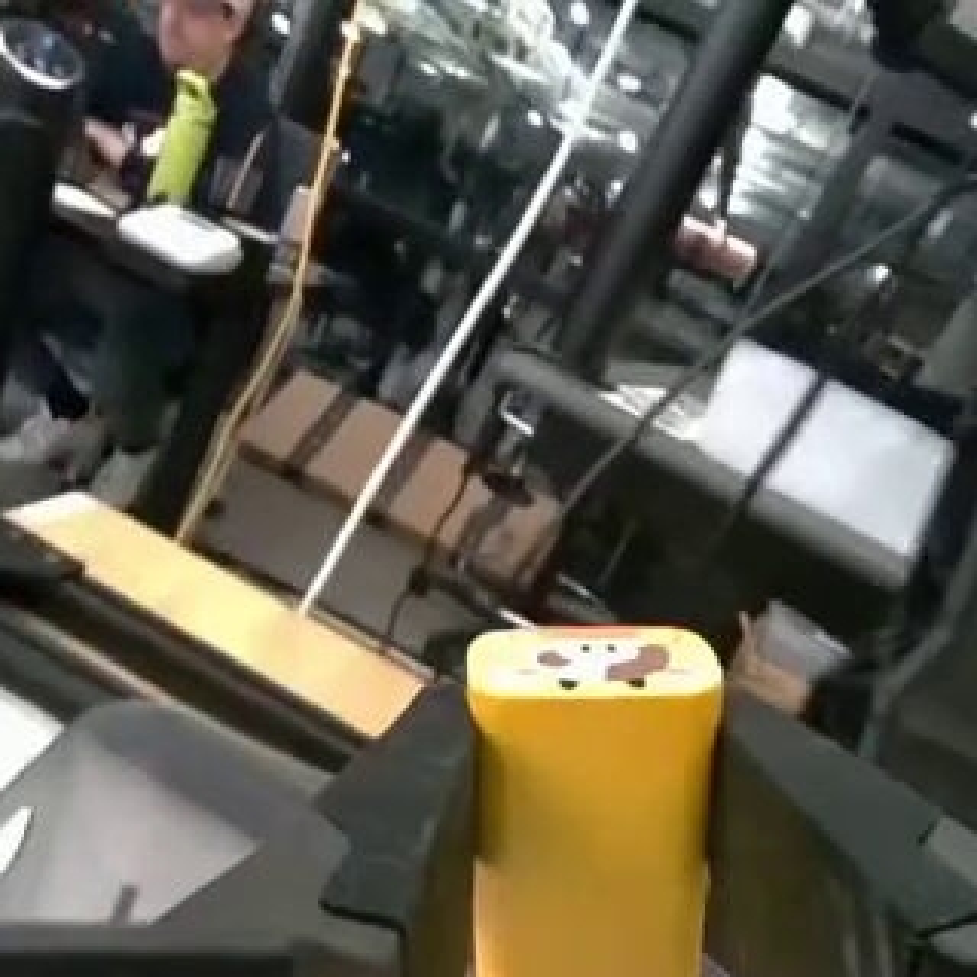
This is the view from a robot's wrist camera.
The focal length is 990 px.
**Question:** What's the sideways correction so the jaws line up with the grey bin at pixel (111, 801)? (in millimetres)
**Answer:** 111 millimetres to the left

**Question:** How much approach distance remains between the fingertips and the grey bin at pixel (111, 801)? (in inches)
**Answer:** approximately 5.5 inches

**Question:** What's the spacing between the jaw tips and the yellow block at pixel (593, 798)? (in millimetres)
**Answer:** approximately 16 millimetres

